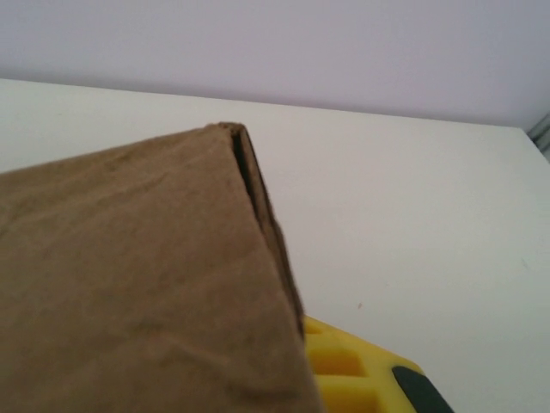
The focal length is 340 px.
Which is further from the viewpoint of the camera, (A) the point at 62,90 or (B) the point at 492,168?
(B) the point at 492,168

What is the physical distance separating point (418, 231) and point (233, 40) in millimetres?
290

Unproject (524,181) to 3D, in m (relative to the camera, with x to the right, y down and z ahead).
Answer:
(0.337, -0.034, 0.452)

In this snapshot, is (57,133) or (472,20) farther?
(472,20)

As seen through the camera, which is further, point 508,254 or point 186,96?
point 186,96

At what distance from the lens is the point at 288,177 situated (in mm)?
363

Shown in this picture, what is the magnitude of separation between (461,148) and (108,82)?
0.47 m

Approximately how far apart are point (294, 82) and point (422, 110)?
0.21m

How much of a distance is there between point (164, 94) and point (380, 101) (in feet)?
0.96

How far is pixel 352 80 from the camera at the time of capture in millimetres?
438

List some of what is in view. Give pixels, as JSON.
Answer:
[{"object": "cardboard panel", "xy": [137, 284]}]

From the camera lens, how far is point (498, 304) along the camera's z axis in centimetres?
31.8

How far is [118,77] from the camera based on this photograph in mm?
390

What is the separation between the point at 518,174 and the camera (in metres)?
0.46

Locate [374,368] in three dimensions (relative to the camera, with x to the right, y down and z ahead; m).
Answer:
(0.019, 0.031, 0.064)

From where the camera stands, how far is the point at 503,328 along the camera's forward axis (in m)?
0.30

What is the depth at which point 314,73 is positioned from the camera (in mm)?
422

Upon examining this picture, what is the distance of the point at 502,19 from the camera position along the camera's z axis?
1.311 feet
